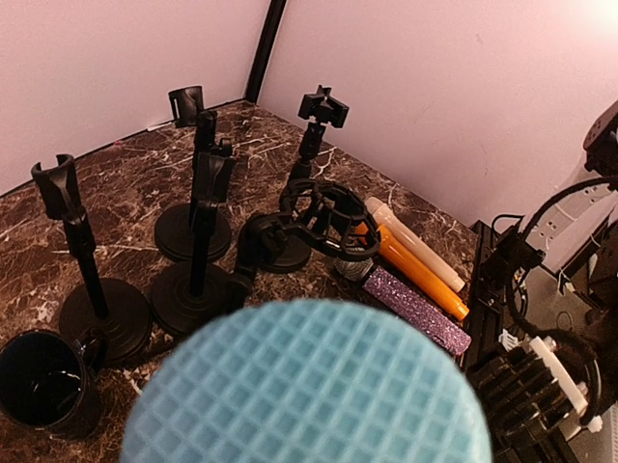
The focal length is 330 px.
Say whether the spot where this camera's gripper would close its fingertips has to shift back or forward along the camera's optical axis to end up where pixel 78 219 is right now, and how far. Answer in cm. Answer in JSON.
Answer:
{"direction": "forward", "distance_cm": 12.4}

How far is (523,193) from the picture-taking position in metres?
0.675

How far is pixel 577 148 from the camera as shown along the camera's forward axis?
551mm

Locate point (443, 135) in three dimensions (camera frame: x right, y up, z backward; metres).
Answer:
(0.341, 0.233, -0.720)

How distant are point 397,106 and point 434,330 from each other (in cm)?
54.7

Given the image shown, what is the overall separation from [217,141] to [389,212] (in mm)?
376

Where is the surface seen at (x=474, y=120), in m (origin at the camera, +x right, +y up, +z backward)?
(0.401, 0.261, -0.664)

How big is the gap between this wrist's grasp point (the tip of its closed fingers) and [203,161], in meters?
0.256

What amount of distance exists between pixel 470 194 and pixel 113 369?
811 mm

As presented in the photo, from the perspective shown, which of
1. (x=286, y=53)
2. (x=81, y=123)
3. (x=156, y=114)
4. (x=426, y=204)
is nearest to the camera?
(x=81, y=123)

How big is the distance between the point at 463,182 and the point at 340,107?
1.800 feet

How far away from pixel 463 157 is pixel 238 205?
1.785 feet

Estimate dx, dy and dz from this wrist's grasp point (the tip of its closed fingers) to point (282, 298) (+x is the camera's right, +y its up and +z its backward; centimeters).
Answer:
(-2.7, -3.2, -33.8)

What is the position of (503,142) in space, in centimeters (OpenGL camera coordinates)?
(46.9, 21.0, -65.0)

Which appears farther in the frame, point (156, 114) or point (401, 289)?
point (156, 114)

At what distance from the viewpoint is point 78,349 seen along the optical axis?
22.4 centimetres

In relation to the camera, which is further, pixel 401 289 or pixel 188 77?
pixel 188 77

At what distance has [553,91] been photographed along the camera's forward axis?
0.530 meters

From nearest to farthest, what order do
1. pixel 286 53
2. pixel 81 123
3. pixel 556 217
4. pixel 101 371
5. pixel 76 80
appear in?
pixel 101 371 < pixel 556 217 < pixel 76 80 < pixel 81 123 < pixel 286 53

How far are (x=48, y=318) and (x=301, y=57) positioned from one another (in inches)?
32.12

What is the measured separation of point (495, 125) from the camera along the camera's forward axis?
0.642 metres

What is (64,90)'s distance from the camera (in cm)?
41.9

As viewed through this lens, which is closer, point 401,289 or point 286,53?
point 401,289

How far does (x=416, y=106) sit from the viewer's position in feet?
2.365

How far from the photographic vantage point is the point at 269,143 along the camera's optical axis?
2.358ft

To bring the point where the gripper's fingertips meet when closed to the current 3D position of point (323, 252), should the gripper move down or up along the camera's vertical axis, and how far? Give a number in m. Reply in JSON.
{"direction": "up", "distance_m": 0.039}

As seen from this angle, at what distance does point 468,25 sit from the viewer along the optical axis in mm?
563
